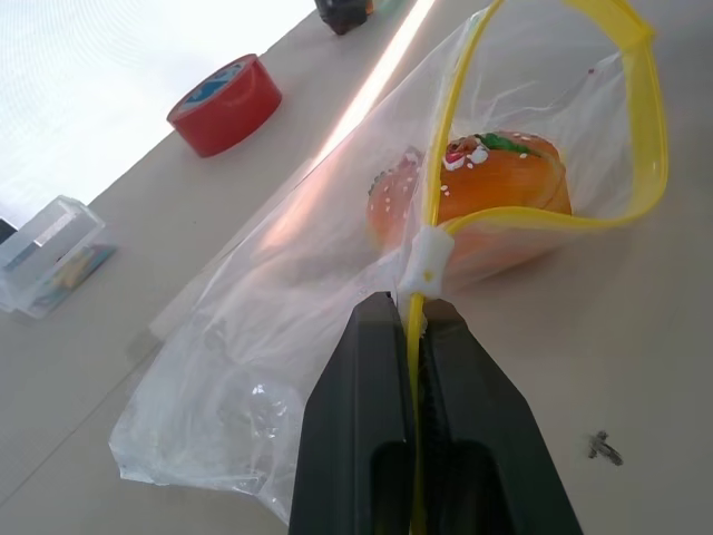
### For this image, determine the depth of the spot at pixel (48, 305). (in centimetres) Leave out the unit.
38.2

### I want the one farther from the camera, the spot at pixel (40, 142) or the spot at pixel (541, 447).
spot at pixel (40, 142)

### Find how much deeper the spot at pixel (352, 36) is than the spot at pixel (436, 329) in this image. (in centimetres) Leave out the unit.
41.1

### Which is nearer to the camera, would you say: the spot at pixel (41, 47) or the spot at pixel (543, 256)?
spot at pixel (543, 256)

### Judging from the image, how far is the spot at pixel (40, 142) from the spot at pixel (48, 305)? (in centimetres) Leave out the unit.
38.0

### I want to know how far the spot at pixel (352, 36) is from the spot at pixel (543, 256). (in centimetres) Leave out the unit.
42.1

